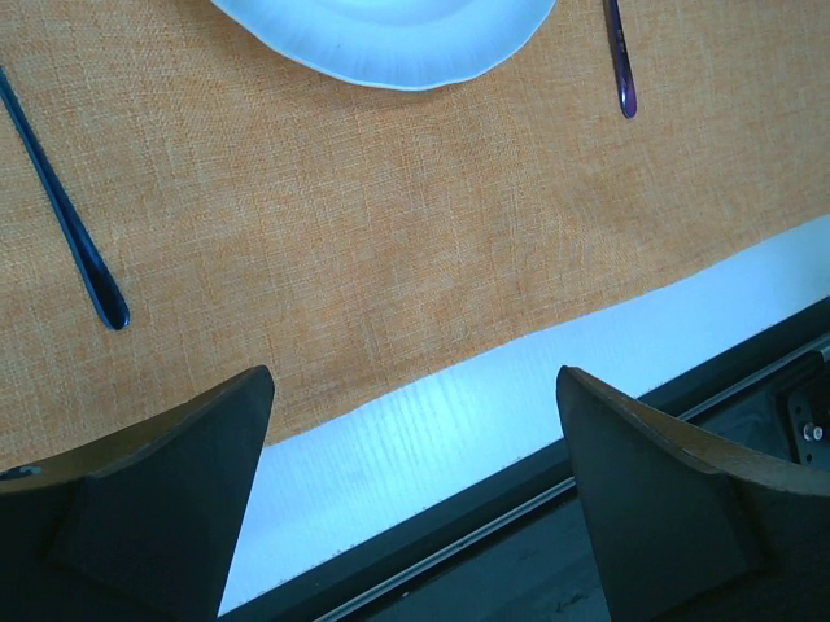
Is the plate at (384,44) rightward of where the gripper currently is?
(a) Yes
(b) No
b
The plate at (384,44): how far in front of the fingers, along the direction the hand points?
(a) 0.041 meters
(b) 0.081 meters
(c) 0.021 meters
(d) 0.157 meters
d
